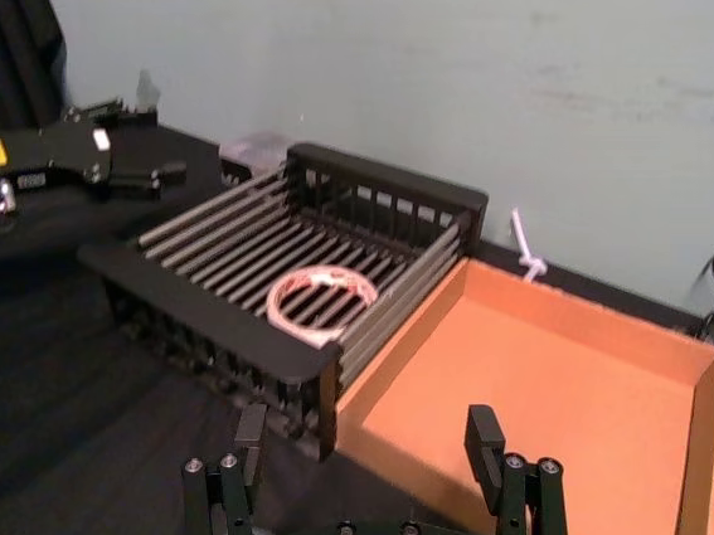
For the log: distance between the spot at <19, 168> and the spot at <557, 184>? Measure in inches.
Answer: ~17.8 in
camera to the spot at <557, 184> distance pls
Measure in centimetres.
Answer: ~47.2 cm
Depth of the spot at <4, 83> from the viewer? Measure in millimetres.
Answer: ~865 mm
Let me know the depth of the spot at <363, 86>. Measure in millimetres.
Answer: ~556 mm
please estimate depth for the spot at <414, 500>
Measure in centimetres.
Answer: ~29.3 cm
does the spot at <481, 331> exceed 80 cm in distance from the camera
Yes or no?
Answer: no
